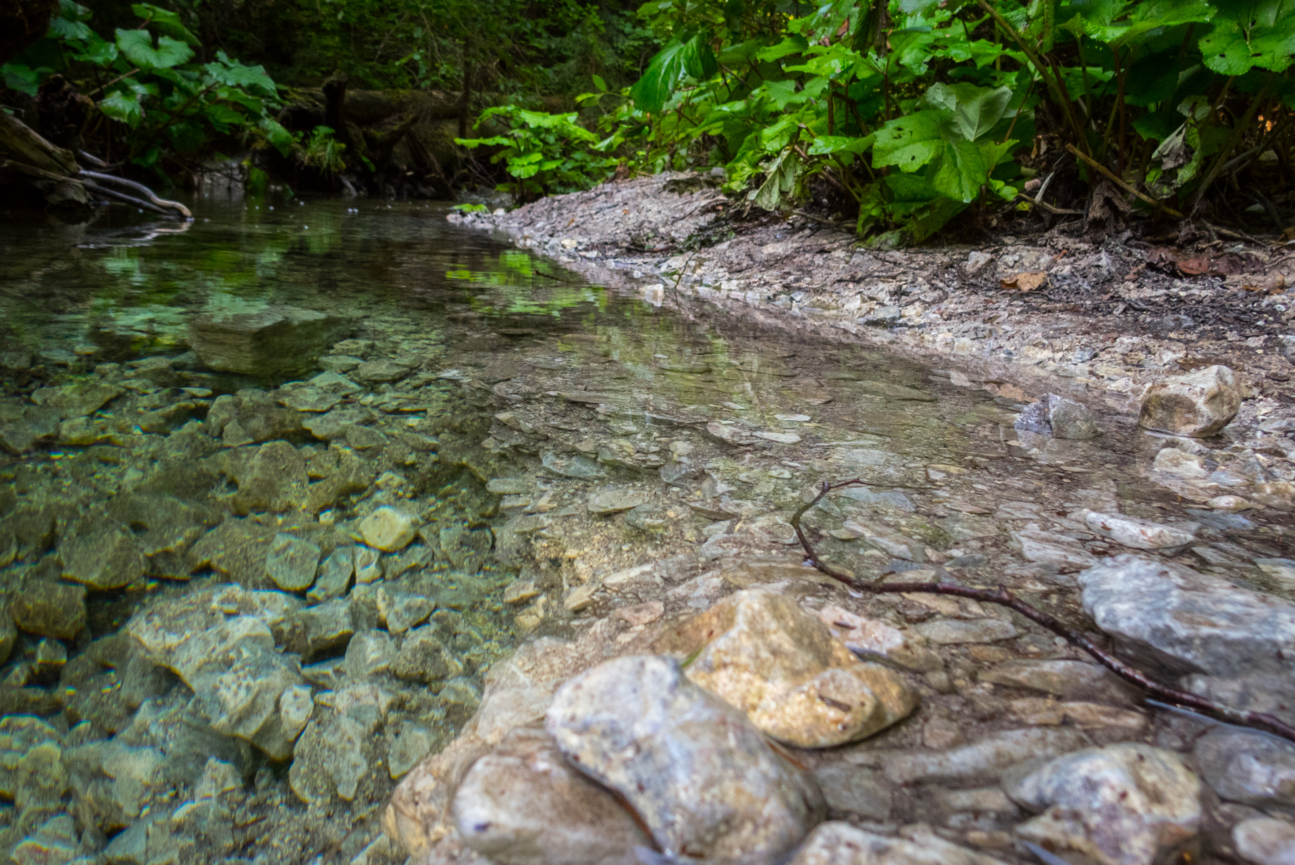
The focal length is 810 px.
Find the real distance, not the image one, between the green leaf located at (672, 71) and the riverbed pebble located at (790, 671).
160.4 cm
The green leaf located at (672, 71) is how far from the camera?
181.8 cm
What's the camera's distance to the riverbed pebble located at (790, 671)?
53.5 cm
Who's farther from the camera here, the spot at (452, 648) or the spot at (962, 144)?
the spot at (962, 144)
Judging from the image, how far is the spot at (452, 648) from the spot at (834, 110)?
141.8 cm
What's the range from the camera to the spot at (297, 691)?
62.4 cm
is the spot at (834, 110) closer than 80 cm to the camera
no
